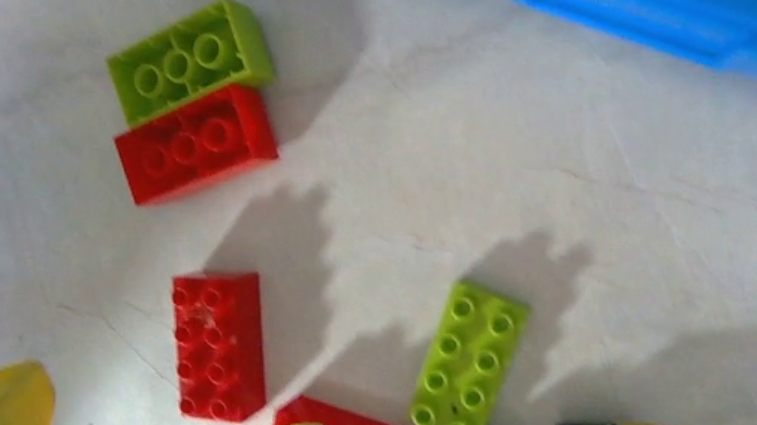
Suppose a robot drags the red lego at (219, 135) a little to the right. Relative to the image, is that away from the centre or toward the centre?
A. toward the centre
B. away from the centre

A. toward the centre

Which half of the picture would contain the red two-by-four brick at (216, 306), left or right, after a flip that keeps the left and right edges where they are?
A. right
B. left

B. left

